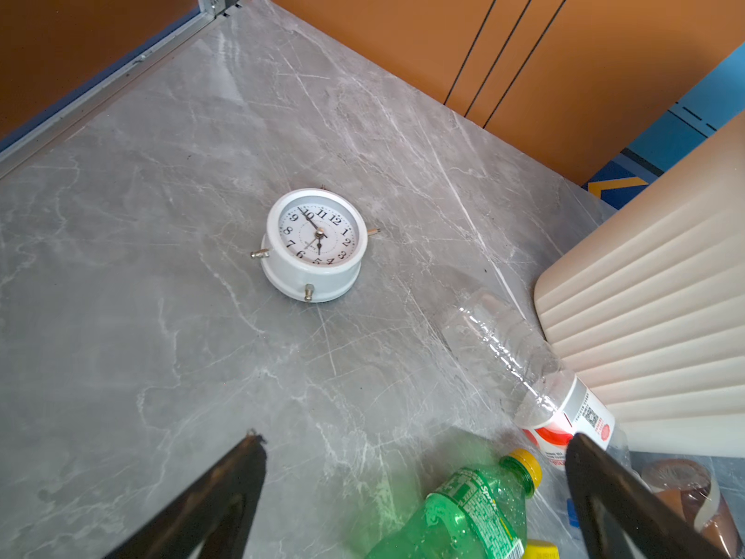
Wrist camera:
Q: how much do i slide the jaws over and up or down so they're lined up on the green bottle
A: Right 3.5 cm, down 13.3 cm.
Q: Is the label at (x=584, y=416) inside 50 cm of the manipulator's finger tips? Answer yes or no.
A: Yes.
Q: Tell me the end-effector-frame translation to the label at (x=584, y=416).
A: Right 14.2 cm, down 12.8 cm, forward 12.1 cm.
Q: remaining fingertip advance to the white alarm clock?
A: 17.7 cm.
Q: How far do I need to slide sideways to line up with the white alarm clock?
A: Left 8.3 cm.
